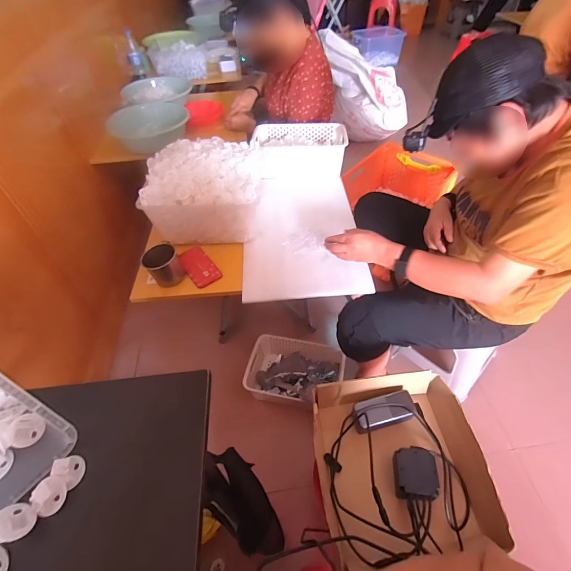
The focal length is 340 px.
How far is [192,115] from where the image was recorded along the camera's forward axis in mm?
1479

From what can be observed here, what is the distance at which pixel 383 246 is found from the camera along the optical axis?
740 millimetres

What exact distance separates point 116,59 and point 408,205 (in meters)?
1.633

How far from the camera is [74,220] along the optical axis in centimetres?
114.3

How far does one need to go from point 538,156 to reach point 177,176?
0.770m

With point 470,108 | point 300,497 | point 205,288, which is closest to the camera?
point 470,108

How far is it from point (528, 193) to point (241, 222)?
2.035 feet

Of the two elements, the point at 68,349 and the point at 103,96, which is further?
the point at 103,96

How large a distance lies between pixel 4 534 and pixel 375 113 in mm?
2259

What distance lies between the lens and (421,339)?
2.706 ft

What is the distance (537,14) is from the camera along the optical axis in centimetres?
174.9

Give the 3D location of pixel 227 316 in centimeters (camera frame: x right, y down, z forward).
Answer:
(-21.1, 11.2, 126.1)

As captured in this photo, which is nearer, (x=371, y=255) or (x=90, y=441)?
(x=90, y=441)

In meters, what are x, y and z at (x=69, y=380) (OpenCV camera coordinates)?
(-0.618, 0.271, 1.014)

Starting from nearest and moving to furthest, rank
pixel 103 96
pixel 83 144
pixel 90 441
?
1. pixel 90 441
2. pixel 83 144
3. pixel 103 96

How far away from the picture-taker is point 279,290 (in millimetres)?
821

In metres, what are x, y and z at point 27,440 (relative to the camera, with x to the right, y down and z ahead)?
(-0.267, 0.160, 0.371)

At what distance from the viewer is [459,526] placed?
61.5 centimetres

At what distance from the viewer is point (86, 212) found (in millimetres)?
1209

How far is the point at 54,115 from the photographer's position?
3.786 ft

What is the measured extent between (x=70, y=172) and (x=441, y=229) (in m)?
1.183

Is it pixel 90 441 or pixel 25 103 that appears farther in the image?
pixel 25 103

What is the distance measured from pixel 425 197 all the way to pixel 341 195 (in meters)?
0.871
